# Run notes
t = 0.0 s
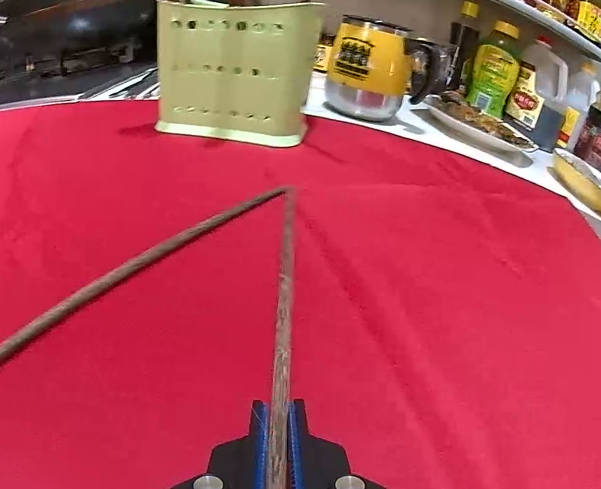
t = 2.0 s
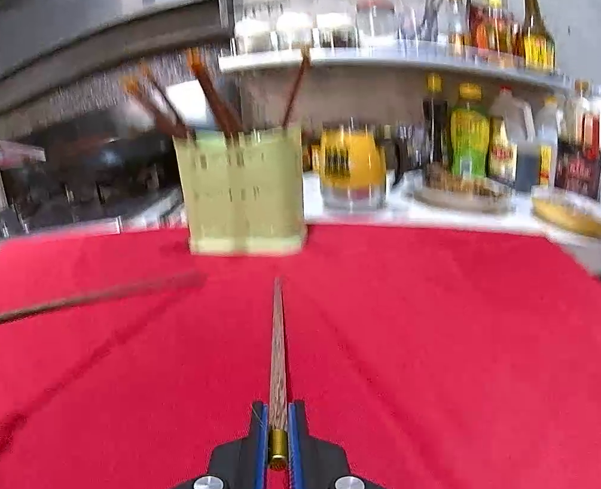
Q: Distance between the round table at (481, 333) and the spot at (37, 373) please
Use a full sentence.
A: The round table at (481, 333) and the spot at (37, 373) sit about 0.351 m from each other.
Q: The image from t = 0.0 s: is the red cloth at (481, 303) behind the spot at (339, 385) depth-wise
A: Yep
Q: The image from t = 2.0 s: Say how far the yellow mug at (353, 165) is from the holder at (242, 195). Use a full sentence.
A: In the real scene, the yellow mug at (353, 165) and the holder at (242, 195) are separated by 0.191 m, point to point.
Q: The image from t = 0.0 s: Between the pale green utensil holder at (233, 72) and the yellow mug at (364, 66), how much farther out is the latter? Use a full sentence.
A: Subtracting the depth of the pale green utensil holder at (233, 72) from that of the yellow mug at (364, 66) gives 0.115 m.
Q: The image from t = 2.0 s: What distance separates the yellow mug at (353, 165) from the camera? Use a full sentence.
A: The camera is separated from the yellow mug at (353, 165) by 0.519 m.
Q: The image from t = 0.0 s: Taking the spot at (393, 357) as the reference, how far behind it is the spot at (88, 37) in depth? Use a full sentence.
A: The range offset of the spot at (88, 37) beyond the spot at (393, 357) is 0.336 m.
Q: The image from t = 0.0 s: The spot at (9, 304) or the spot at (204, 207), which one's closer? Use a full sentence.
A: The spot at (204, 207) and the spot at (9, 304) differ in depth, and the closer of them is the spot at (9, 304).
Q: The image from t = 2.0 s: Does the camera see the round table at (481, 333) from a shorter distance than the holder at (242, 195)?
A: Yep
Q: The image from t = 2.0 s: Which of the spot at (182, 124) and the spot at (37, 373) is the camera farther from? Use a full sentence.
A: Checking the spot at (182, 124) against the spot at (37, 373), the farther from the camera turns out to be the spot at (182, 124).
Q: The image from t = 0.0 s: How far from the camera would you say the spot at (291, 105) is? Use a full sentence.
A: From where the picture was taken, the spot at (291, 105) is about 0.306 m away.
